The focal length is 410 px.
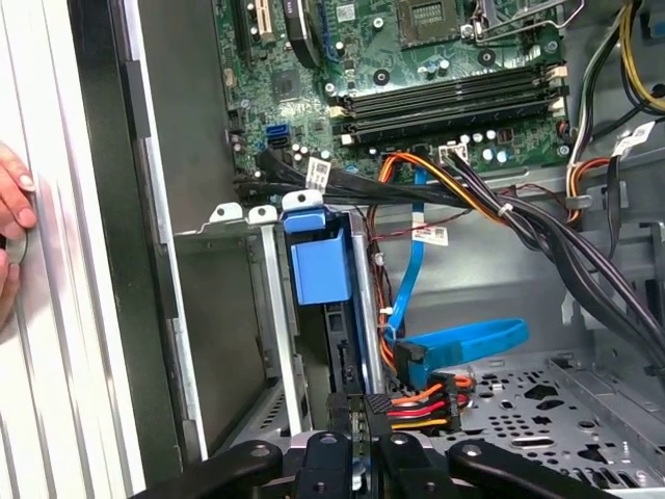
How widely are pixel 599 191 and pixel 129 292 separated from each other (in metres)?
0.27

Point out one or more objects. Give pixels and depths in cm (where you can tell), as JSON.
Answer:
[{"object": "blue data cable", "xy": [468, 337]}, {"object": "orange-red power plug", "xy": [451, 397], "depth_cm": 17.9}]

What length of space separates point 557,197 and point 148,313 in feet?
0.90

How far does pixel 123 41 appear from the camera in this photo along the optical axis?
16.8 cm

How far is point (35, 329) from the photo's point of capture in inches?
14.95

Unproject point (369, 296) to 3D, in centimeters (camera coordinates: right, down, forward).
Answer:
(1.8, 1.9, 18.4)

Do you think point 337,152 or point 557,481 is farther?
point 337,152

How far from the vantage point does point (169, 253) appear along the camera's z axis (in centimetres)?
17.3

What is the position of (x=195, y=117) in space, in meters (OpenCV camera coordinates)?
(-0.083, -0.085, 0.255)

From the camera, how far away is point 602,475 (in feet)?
0.59

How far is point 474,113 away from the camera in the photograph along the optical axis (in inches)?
10.96

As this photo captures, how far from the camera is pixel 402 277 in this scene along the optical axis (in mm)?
326

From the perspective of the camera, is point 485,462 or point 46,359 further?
point 46,359

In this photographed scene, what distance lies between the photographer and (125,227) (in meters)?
0.17

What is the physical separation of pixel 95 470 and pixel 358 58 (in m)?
0.43

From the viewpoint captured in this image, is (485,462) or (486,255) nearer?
(485,462)

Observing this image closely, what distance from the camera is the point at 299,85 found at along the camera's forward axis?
1.019 feet

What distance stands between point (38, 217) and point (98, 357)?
0.14m
